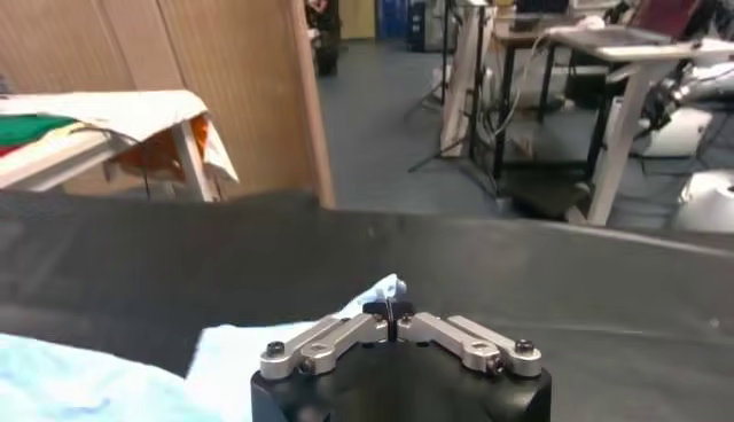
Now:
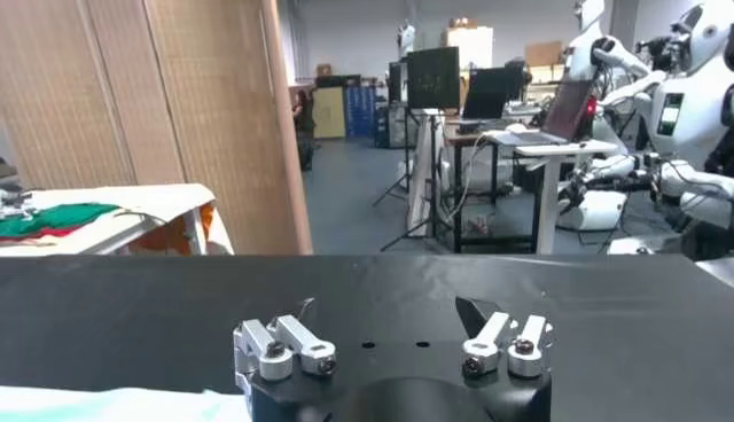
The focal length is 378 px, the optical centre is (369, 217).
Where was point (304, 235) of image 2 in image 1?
[320, 151]
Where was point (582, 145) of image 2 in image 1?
[695, 44]
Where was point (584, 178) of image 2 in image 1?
[676, 93]
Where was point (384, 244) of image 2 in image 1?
[413, 164]
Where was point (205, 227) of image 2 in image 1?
[200, 145]
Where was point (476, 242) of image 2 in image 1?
[519, 166]
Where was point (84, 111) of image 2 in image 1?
out of view
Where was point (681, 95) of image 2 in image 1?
out of view
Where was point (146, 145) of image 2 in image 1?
[137, 40]
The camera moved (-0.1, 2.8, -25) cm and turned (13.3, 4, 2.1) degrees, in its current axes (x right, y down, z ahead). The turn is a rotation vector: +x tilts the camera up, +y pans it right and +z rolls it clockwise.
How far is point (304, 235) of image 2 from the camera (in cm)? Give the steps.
Match in image 1: (320, 151)
Lens distortion: small
Corrected for the turn = (320, 151) rotated by (-13.3, -4, -2.1) degrees = (293, 242)
Shift in x = 293 - 304 = -11 px
Pixels from centre = 293 - 369 = -76 px
Depth = (focal length × move right - pixels from centre × move ahead) / shift = (378 × (-0.1) - (-76) × (-25)) / (-11) = (-37.8 - 1900) / (-11) = -1937.8 / (-11) = 176.2 cm
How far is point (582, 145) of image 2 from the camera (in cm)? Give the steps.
Match in image 1: (695, 44)
Lens distortion: small
Corrected for the turn = (695, 44) rotated by (-13.3, -4, -2.1) degrees = (626, 138)
Shift in x = 626 - 582 = 44 px
Pixels from centre = 626 - 369 = 257 px
Depth = (focal length × move right - pixels from centre × move ahead) / shift = (378 × (-0.1) - 257 × (-25)) / 44 = (-37.8 - (-6425)) / 44 = 6387.2 / 44 = 145.2 cm
